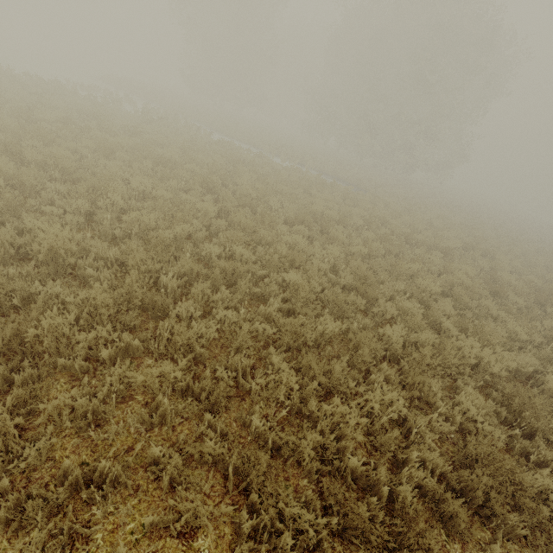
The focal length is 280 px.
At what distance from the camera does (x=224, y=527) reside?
264 centimetres

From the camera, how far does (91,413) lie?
2.98 m

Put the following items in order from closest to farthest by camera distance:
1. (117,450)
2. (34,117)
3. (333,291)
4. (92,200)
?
(117,450) < (333,291) < (92,200) < (34,117)

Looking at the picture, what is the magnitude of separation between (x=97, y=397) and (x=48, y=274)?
2439mm

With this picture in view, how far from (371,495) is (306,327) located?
257 cm

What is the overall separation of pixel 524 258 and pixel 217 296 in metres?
18.6

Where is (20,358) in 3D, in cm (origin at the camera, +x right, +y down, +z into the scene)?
(-290, 93, 313)

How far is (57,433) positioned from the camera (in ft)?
9.43

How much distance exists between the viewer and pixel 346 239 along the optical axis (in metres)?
9.35

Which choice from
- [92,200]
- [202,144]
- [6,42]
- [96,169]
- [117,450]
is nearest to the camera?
[117,450]

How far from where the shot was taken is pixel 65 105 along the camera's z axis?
1356 cm

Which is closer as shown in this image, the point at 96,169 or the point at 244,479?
the point at 244,479

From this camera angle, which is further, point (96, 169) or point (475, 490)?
point (96, 169)

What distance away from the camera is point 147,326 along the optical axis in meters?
4.38

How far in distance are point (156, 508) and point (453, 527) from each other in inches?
126

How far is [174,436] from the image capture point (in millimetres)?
3170

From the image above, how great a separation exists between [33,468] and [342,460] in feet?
10.5

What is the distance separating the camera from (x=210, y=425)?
3336 mm

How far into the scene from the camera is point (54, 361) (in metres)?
3.39

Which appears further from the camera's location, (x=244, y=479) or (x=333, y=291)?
(x=333, y=291)
